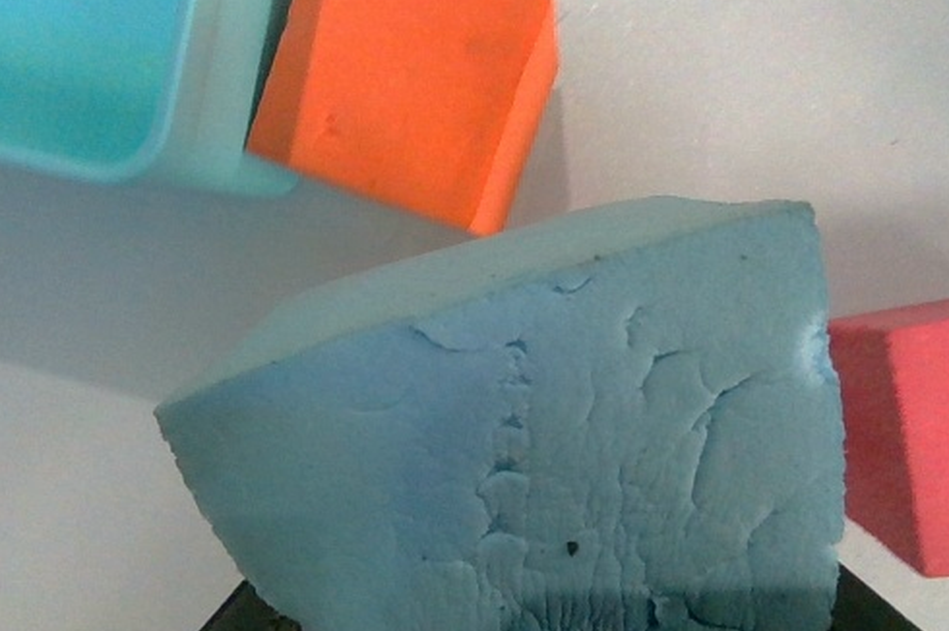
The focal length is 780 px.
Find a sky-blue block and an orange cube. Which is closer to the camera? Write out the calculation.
Sky-blue block: pixel (578, 440), depth ≈ 7.3 cm
Orange cube: pixel (405, 80), depth ≈ 19.0 cm
Comparison: 7.3 < 19.0
Closer to the camera: sky-blue block
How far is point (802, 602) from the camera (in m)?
0.074
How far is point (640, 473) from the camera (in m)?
0.073
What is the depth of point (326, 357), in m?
0.071
